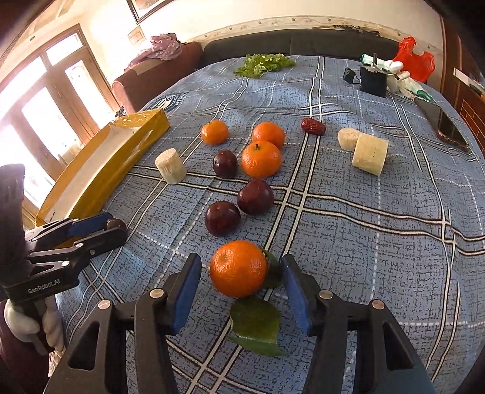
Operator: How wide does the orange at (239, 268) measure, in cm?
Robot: 3.5
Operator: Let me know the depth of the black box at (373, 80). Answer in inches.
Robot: 8.1
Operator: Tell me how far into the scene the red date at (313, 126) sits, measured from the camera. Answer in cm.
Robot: 18.8
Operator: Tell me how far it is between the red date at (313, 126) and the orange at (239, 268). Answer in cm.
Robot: 17.8
